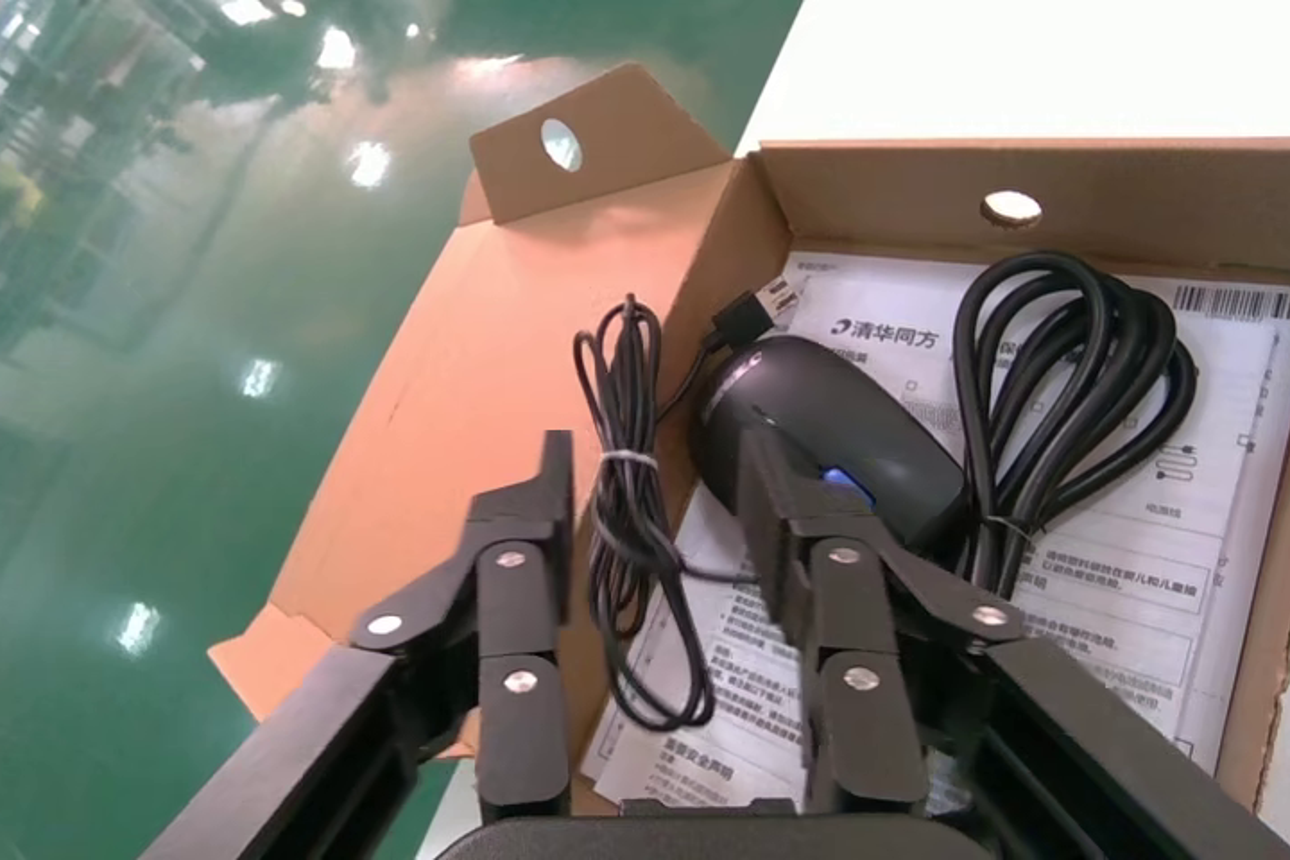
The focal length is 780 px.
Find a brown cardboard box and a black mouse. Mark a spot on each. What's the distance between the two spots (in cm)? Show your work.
Brown cardboard box: at (674, 223), depth ≈ 31.6 cm
Black mouse: at (785, 386), depth ≈ 25.4 cm
Gap across the image ≈ 7.7 cm
Depth gap = 31.6 − 25.4 = 6.2 cm
Distance = √(gap across the image² + depth gap²) = √(7.7² + 6.2²) = 9.9 cm
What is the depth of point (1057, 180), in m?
0.24
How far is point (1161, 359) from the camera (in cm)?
23.3
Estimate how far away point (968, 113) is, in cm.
33.5
